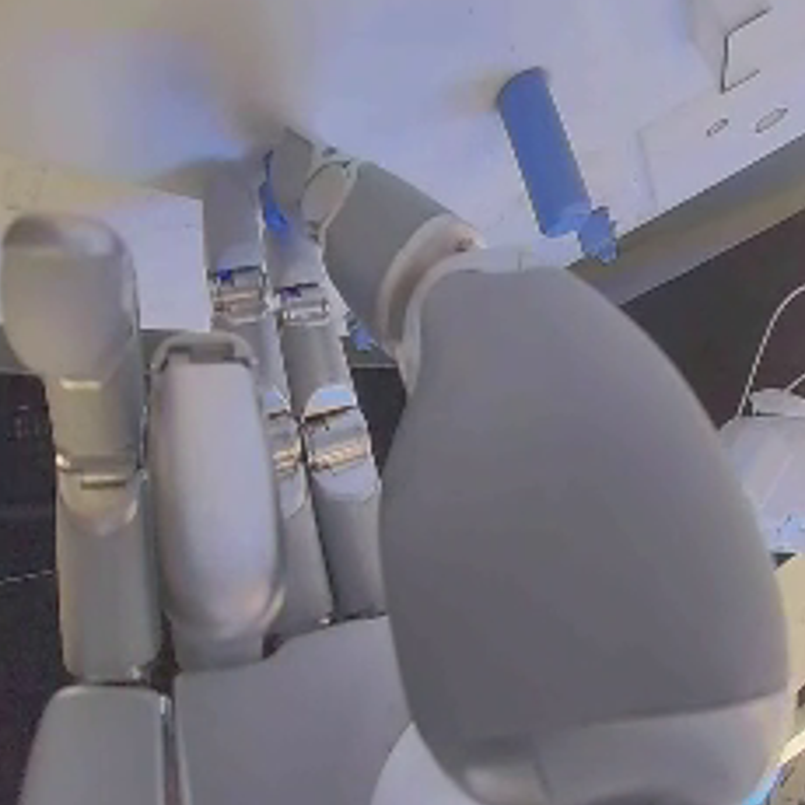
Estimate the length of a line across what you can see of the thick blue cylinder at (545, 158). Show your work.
Actual size ≈ 4.4 cm
Edges: (516, 73), (571, 232)
Size in the image = sqrt((571 - 516)^2 + (232 - 73)^2) = 168 px
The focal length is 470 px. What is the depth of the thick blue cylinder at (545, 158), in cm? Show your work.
Distance = focal length * actual size / size in the image = 470 * 4.4 / 168 = 12.3 cm
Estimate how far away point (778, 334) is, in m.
0.62
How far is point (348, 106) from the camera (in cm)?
13.7
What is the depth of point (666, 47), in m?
0.15
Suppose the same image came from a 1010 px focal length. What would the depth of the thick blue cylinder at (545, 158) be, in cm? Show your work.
Distance = focal length * actual size / size in the image = 1010 * 4.4 / 168 = 26.5 cm
